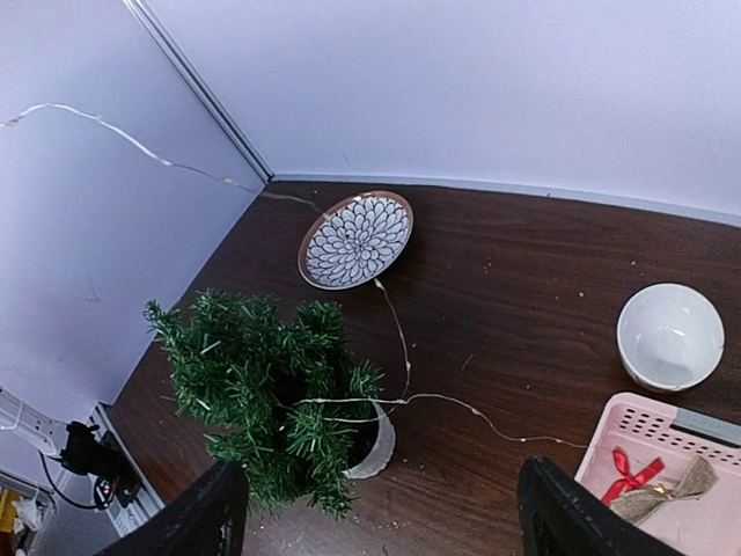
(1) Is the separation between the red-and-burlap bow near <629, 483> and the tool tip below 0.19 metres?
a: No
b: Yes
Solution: a
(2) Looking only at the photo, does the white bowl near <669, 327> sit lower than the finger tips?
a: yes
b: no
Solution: b
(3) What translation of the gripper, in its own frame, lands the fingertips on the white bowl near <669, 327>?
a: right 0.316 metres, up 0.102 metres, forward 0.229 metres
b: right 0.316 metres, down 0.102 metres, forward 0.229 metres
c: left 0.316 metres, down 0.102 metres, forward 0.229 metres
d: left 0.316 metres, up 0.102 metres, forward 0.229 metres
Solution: b
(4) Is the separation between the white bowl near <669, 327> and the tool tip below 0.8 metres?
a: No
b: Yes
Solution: b
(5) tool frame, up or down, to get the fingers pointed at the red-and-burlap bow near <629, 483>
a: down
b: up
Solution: a
